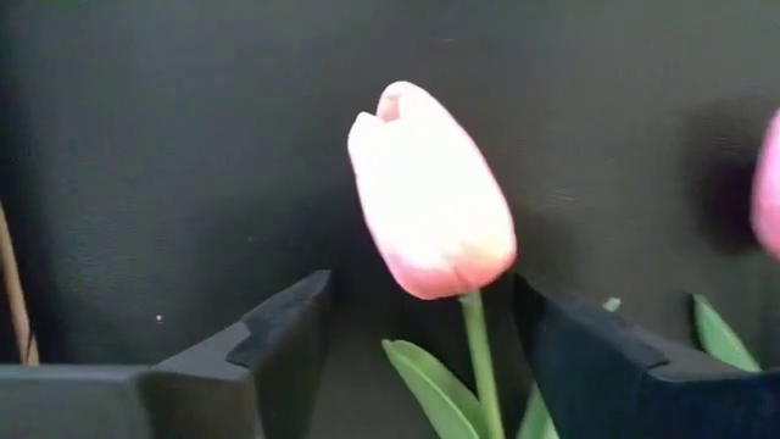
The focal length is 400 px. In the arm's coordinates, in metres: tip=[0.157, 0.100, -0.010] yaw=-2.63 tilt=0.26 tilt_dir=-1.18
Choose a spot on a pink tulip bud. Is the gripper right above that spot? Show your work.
Pink tulip bud: at (436, 215)
Where the gripper would land: (428, 291)
Gap right in the picture ≈ -0.002 m
Gap up in the picture ≈ 0.024 m
Picture right, in the arm's axes = (cos(yaw), sin(yaw)) = (cos(-2.63), sin(-2.63)) = (-0.872, -0.490)
Picture up, in the arm's axes = (-sin(yaw), cos(yaw)) = (0.490, -0.872)
Move = gap right * picture right + gap up * picture up = -0.002 * (-0.872, -0.490) + 0.024 * (0.490, -0.872) = (0.014, -0.020) m
Goal = tip + move = (0.157, 0.100) + (0.014, -0.020) = (0.171, 0.080) m
Distance to move = sqrt(0.014^2 + (-0.020)^2) = 0.024 m
Lined up (within 0.02 m)? 0.024 >= 0.02, so no
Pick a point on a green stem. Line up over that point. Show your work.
Green stem: at (489, 383)
Where the gripper would land: (428, 291)
Gap right in the picture ≈ 0.015 m
Gap up in the picture ≈ -0.022 m
Picture right, in the arm's axes = (cos(yaw), sin(yaw)) = (cos(-2.63), sin(-2.63)) = (-0.872, -0.490)
Picture up, in the arm's axes = (-sin(yaw), cos(yaw)) = (0.490, -0.872)
Move = gap right * picture right + gap up * picture up = 0.015 * (-0.872, -0.490) + (-0.022) * (0.490, -0.872) = (-0.024, 0.012) m
Goal = tip + move = (0.157, 0.100) + (-0.024, 0.012) = (0.133, 0.112) m
Distance to move = sqrt((-0.024)^2 + 0.012^2) = 0.027 m
Lined up before the move (within 0.02 m)? 0.027 >= 0.02, so no
